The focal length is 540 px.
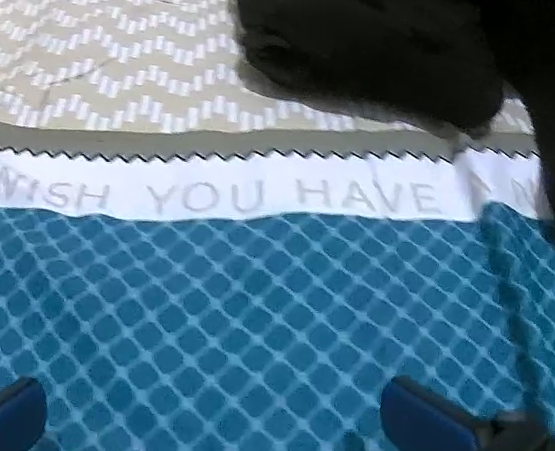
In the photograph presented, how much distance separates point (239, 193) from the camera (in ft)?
0.833

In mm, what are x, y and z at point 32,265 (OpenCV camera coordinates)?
(-107, 17, 219)

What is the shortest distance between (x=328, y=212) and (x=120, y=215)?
9.6 cm

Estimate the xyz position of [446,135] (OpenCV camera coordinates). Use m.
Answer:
(0.095, -0.050, 0.288)

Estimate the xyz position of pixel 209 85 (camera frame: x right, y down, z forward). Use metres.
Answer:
(-0.038, -0.081, 0.304)

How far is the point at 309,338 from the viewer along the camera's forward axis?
20.5 cm

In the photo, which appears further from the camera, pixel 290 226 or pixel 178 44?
pixel 178 44

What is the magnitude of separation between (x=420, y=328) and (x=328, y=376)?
4.3 centimetres

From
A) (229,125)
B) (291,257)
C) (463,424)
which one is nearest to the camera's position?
(463,424)

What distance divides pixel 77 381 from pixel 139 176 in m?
0.110

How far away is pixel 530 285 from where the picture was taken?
0.720 ft

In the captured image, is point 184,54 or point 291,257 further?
point 184,54

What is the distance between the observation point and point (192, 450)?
0.175 metres

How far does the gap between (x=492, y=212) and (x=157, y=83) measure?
19.6cm

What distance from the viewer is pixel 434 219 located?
248 millimetres

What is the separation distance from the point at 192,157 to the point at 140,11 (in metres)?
0.146

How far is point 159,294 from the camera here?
215 mm

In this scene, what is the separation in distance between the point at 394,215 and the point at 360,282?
0.043 m

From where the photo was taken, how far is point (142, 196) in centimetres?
25.1

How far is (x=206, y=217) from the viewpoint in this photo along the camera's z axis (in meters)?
0.243

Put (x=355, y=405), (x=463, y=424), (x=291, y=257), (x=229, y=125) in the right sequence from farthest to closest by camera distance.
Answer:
(x=229, y=125) > (x=291, y=257) > (x=355, y=405) > (x=463, y=424)

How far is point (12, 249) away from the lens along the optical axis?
0.225 metres
